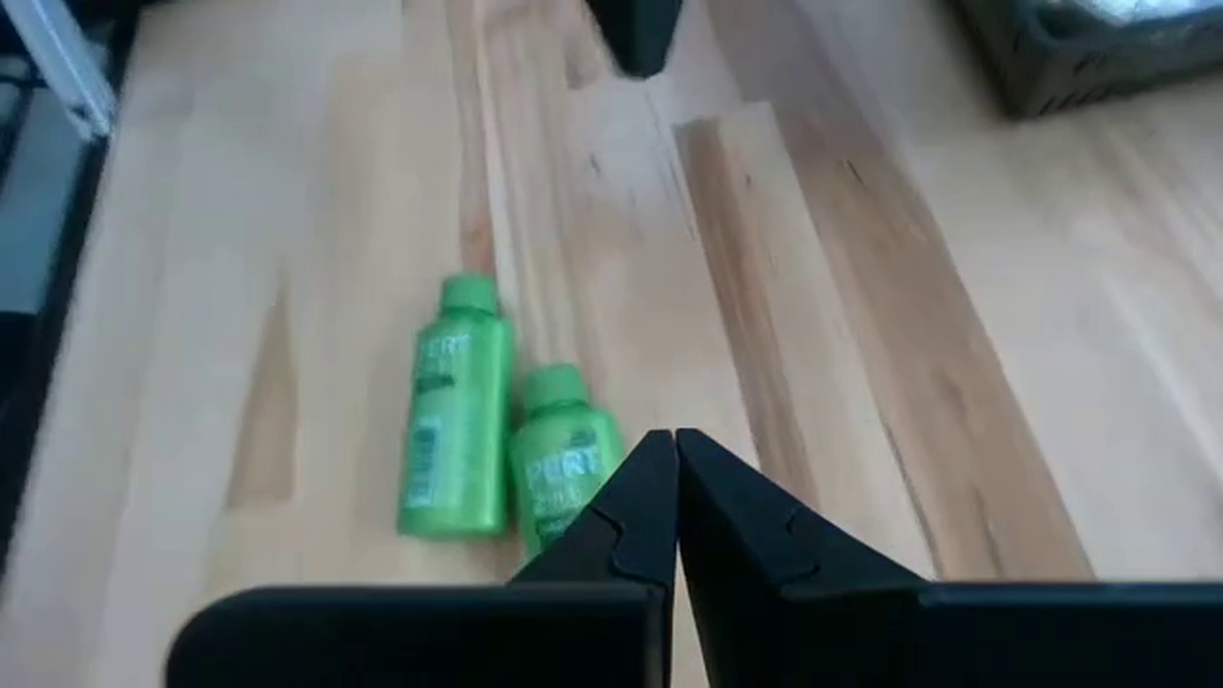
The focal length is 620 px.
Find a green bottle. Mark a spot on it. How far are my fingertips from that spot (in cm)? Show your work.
Where the fingertips would meet: pixel (685, 450), depth ≈ 10.9 cm
Green bottle: pixel (451, 495), depth ≈ 20.5 cm
Ahead = object depth - fingertip depth = 20.5 - 10.9 = 9.6 cm
Right of the fingertips ≈ -6.8 cm
Down from the fingertips ≈ 3.2 cm
Distance = √(ahead² + right² + down²) = √(9.6² + (-6.8)² + 3.2²) = 12.2 cm
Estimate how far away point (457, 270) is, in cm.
27.2
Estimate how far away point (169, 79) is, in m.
0.37
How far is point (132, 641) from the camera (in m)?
0.23
